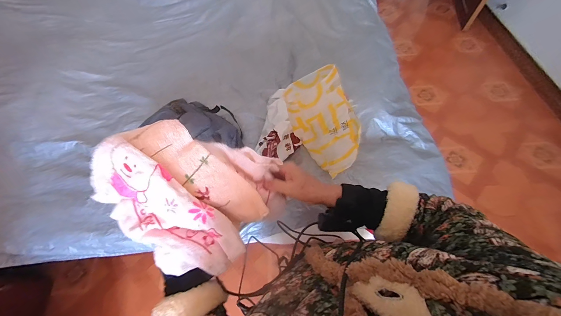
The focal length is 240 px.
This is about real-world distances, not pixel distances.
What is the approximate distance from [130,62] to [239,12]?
62.9 cm

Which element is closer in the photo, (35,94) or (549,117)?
(35,94)

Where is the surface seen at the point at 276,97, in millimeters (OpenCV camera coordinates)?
(-16, -247, 958)

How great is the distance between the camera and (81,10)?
1414mm

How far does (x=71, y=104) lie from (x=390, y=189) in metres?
1.31

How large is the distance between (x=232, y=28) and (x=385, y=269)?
4.478 feet

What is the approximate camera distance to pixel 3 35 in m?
1.13

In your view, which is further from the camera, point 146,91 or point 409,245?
point 146,91

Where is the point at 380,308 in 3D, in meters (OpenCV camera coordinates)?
(0.094, 0.141, 0.222)

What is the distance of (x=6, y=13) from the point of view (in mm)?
1190

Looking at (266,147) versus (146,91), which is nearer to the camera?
(266,147)

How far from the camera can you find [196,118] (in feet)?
2.82

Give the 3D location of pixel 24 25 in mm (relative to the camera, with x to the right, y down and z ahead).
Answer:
(-1280, -661, 1184)

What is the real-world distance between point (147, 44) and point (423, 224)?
1490 millimetres

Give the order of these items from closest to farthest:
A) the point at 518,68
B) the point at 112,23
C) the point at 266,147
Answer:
the point at 266,147
the point at 112,23
the point at 518,68

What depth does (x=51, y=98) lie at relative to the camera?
1027mm

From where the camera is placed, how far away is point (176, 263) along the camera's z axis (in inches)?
14.70

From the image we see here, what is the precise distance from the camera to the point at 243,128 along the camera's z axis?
3.235 feet

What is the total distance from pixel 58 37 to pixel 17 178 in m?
0.77

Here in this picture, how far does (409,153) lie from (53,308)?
1.86 meters

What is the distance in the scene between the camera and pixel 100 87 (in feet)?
3.72

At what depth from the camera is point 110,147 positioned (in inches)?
14.45

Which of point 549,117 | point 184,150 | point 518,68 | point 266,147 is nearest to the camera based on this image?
point 184,150
